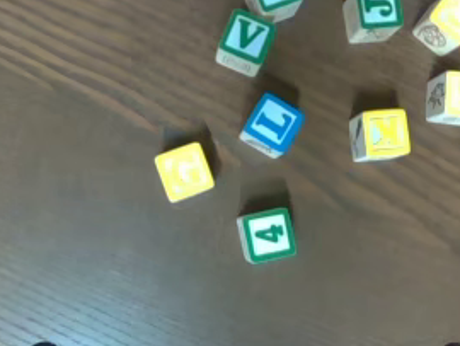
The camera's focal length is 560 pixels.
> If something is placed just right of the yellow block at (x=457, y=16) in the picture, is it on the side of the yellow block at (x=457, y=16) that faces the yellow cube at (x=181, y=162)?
No
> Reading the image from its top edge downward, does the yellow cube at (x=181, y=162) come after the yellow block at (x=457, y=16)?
Yes
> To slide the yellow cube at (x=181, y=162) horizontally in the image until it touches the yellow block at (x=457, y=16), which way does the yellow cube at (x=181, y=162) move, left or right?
Right
